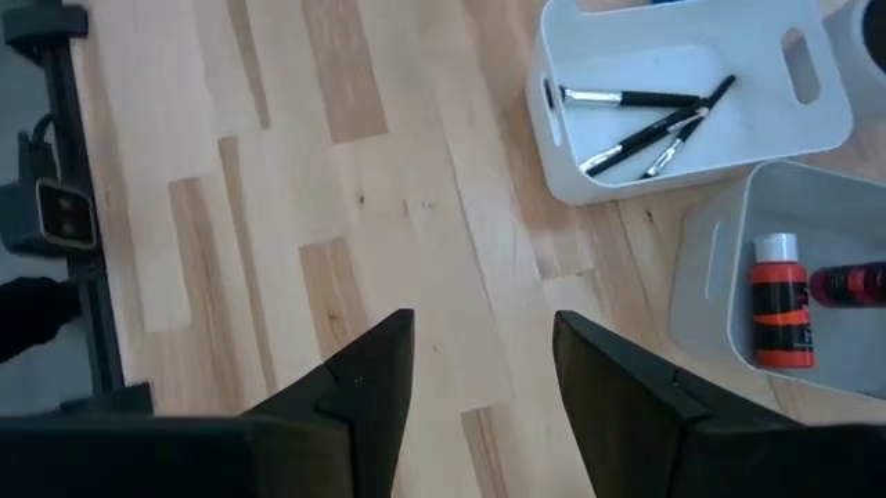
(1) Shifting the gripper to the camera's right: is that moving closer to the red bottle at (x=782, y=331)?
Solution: yes
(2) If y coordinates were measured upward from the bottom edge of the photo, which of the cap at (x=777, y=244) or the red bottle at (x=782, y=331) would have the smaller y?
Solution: the red bottle
